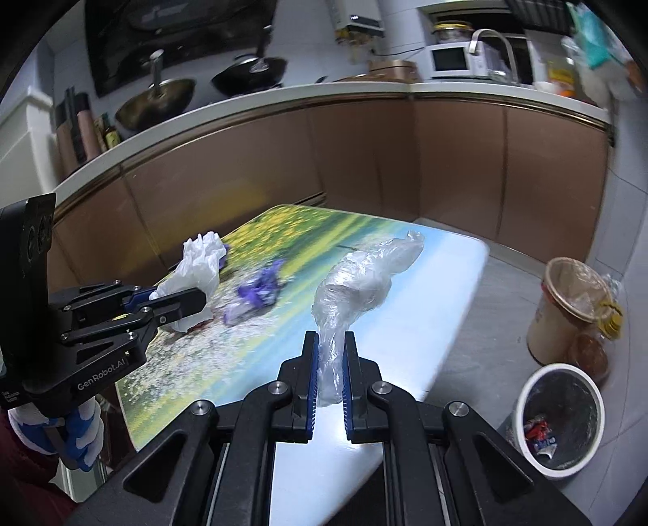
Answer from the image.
- the spot at (526,307) depth (from camera): 75.5 centimeters
- the spot at (319,340) camera depth: 11.0 centimeters
- the spot at (136,226) camera depth: 49.8 centimeters
